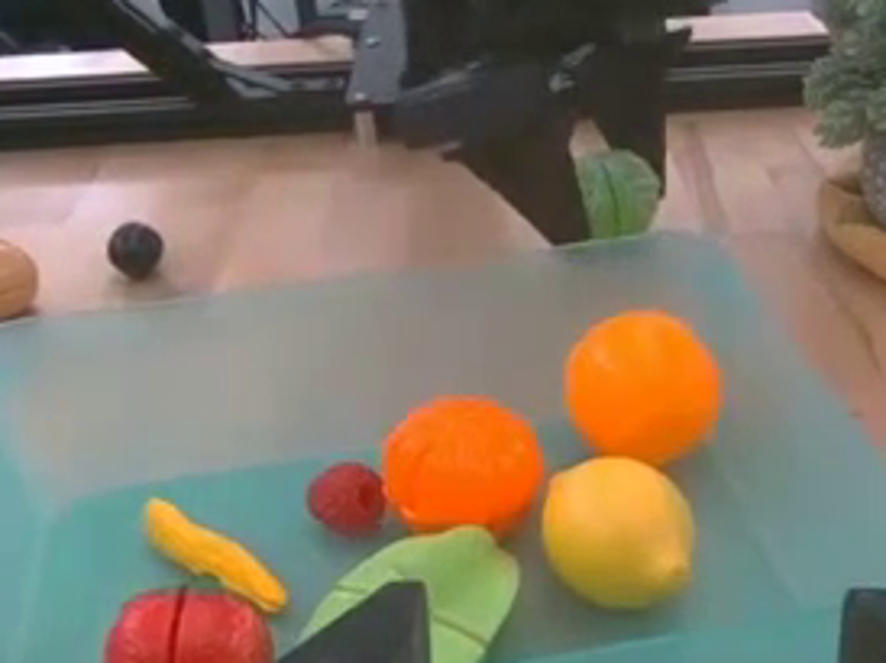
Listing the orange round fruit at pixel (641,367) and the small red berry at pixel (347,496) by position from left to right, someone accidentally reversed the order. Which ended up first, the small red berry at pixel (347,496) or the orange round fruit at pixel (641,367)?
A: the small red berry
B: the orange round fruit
B
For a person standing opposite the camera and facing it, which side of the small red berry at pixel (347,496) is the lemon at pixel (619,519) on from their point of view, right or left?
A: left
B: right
A
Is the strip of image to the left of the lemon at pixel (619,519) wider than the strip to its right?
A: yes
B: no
A
